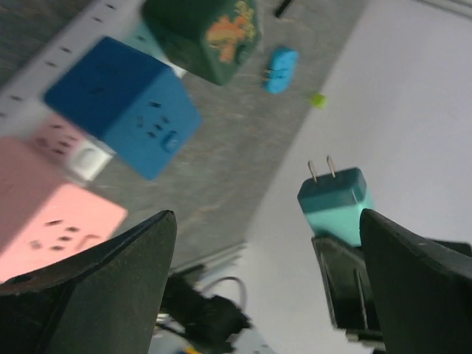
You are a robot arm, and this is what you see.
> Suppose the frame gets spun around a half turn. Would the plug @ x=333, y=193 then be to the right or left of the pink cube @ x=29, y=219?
Left
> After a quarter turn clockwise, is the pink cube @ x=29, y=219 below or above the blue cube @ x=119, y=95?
Above
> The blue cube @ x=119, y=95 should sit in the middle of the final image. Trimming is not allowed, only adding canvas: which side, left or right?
Left
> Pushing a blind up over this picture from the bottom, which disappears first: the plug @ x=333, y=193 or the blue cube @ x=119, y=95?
The plug
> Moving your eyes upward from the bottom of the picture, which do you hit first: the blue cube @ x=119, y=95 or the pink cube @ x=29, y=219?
The pink cube
